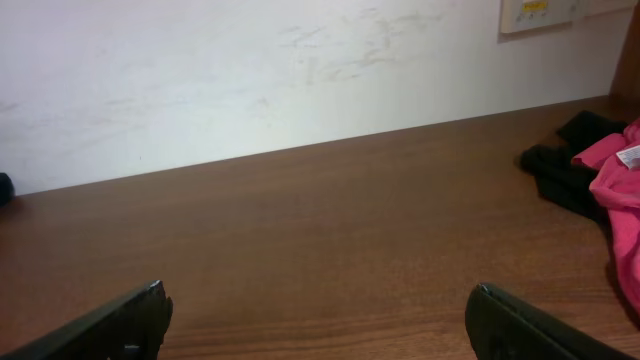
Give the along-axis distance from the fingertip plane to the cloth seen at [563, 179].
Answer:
about 270mm
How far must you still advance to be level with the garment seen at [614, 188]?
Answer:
about 232mm
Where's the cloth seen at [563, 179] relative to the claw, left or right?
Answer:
right
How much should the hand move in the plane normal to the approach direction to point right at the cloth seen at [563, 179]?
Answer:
284mm to the right and 84mm down
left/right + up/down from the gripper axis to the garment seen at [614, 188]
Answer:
309mm to the right and 77mm down
